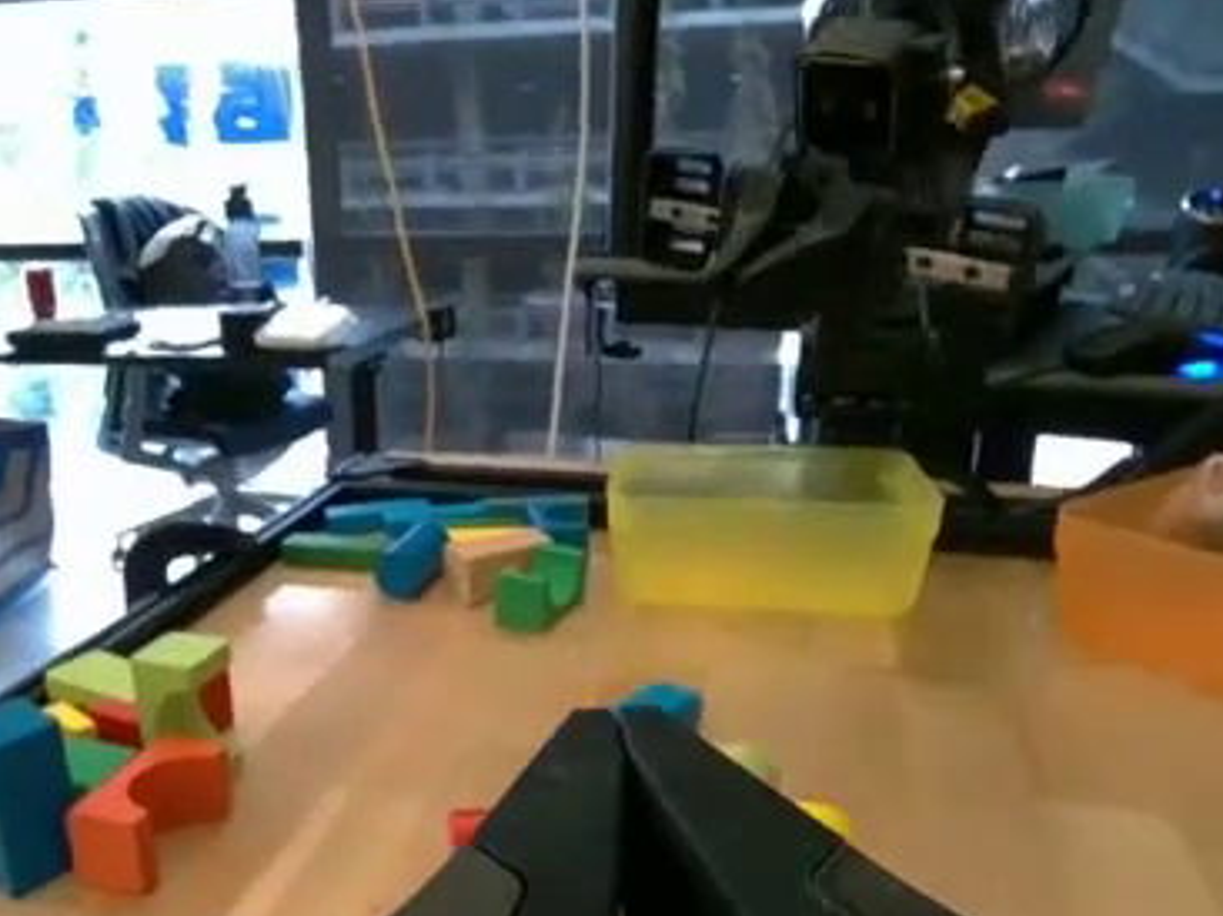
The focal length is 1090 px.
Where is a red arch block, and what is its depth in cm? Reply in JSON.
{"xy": [165, 793], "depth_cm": 41.6}
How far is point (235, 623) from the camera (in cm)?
61.3
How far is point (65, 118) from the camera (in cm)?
349.4
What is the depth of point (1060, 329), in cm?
98.6
